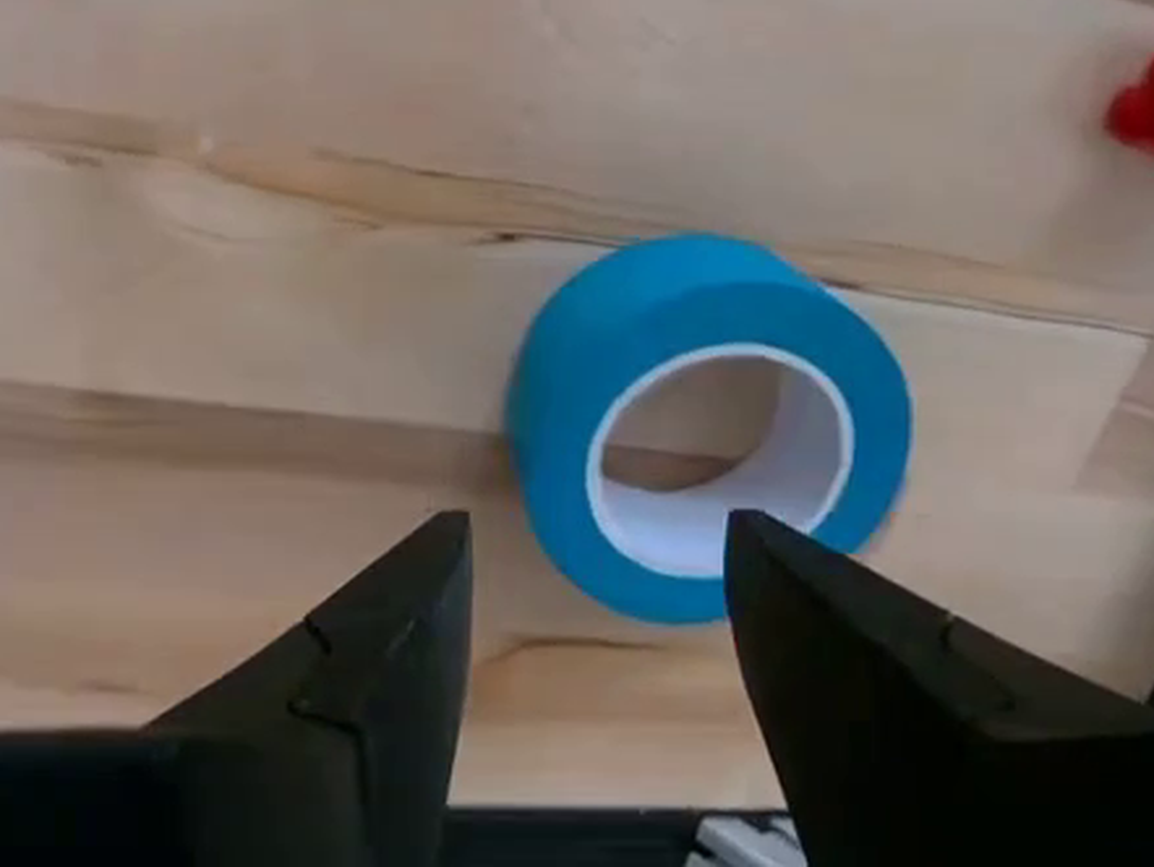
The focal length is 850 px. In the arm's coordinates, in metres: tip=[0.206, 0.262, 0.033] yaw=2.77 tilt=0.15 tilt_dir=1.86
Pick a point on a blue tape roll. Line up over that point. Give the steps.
Blue tape roll: at (708, 424)
Where the gripper would land: (587, 457)
Offset right in the image ~ 0.026 m
Offset up in the image ~ -0.010 m (measured in the arm's xy plane; from this camera angle, the point appears above the landing spot)
Image right, in the arm's axes = (cos(yaw), sin(yaw)) = (cos(2.77), sin(2.77)) = (-0.932, 0.363)
Image up, in the arm's axes = (-sin(yaw), cos(yaw)) = (-0.363, -0.932)
Move = offset right * image right + offset up * image up = 0.026 * (-0.932, 0.363) + (-0.010) * (-0.363, -0.932) = (-0.021, 0.019) m
New position = tip + move = (0.206, 0.262) + (-0.021, 0.019) = (0.185, 0.281) m
Distance to move = sqrt((-0.021)**2 + 0.019**2) = 0.028 m
Lined up before moving (within 0.02 m)? 0.028 >= 0.02, so no
